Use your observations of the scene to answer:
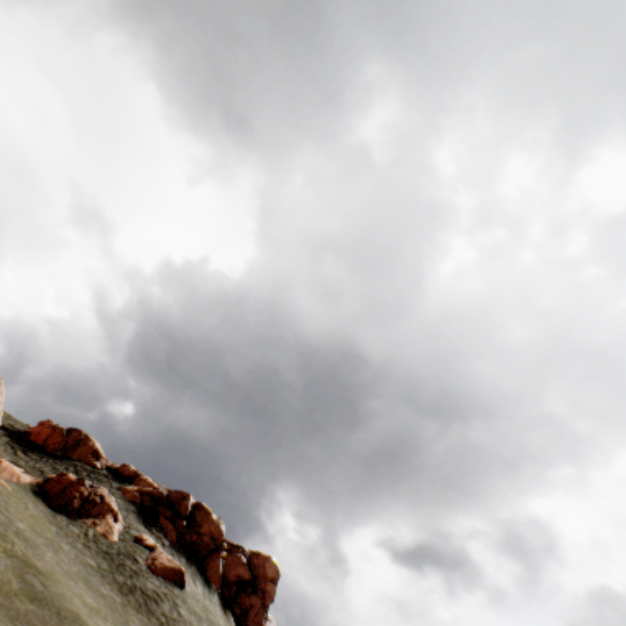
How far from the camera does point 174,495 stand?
42687 millimetres

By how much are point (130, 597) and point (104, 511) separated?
881cm

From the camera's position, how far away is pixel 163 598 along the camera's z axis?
27237 mm

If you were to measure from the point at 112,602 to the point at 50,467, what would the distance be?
1959 centimetres

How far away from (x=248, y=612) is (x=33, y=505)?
2732 cm

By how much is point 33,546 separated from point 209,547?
23867mm

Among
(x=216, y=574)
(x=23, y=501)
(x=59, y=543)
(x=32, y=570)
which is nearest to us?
(x=32, y=570)

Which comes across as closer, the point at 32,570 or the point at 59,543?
the point at 32,570

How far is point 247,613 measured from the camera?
46.2 meters

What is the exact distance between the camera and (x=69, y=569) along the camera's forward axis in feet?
72.4

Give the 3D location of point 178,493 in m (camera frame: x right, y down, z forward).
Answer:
(-11.85, 15.76, 42.84)

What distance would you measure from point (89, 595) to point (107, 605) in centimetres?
154

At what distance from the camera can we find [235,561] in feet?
159

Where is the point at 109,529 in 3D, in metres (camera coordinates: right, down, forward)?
(-13.38, 14.19, 31.26)

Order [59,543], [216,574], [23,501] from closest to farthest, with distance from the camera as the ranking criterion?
[59,543] < [23,501] < [216,574]

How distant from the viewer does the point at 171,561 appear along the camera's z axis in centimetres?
3127

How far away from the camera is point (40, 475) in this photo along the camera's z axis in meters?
35.2

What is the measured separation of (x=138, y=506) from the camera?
127 feet

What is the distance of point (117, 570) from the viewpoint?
26.9 m

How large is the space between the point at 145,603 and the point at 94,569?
3.34 m

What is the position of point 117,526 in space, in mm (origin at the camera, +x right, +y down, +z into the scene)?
(-13317, 14490, 32505)

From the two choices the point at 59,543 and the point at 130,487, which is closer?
the point at 59,543

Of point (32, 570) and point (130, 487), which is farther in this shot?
point (130, 487)
